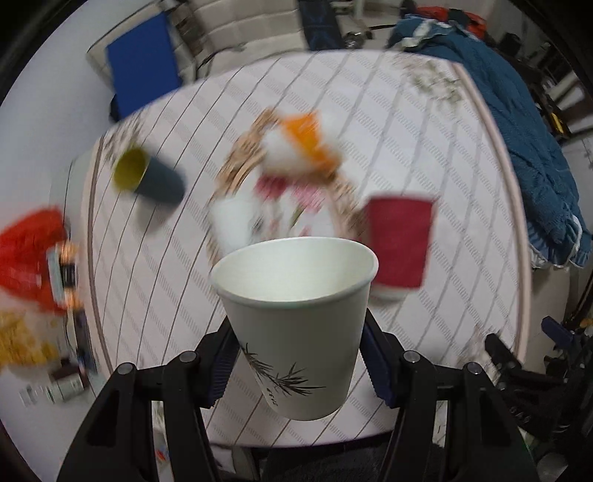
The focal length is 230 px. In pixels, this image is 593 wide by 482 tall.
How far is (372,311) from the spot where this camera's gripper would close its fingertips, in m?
0.19

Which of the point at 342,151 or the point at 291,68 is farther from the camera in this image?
the point at 291,68

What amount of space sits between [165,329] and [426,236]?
0.39 m

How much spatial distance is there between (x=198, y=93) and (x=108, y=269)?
14.83 inches

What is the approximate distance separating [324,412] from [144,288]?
0.35m

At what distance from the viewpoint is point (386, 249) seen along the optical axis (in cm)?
23.2

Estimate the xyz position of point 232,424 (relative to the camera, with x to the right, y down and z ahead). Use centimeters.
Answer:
(-11.1, 28.9, 29.1)

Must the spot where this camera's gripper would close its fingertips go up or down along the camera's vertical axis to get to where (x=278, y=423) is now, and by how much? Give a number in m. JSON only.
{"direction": "down", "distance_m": 0.236}

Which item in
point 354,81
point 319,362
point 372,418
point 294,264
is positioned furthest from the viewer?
point 354,81

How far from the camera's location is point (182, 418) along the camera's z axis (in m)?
0.04

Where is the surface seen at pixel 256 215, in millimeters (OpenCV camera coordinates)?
(-47, -41, 251)

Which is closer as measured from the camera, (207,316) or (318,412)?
(318,412)

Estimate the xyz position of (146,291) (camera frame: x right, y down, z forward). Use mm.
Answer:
(-250, 64, 313)

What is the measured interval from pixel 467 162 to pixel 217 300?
454 millimetres

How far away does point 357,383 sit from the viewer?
28.1 cm

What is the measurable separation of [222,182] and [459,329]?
42.4 centimetres

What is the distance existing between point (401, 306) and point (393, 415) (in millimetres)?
187

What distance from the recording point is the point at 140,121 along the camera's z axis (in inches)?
13.15

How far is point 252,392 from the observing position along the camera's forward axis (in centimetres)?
29.2

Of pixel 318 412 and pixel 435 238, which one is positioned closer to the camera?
pixel 318 412

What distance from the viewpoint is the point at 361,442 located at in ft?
0.89

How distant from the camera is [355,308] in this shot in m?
0.07

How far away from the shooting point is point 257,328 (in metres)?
0.07

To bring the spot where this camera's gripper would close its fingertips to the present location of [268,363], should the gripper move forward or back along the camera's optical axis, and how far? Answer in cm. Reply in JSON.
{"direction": "back", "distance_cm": 5.3}

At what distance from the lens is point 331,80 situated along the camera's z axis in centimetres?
30.5

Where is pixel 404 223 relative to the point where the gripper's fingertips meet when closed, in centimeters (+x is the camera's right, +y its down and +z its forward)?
(10.9, -6.5, 8.5)

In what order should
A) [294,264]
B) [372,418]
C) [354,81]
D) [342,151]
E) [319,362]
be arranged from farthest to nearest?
[354,81] > [372,418] > [342,151] > [294,264] > [319,362]
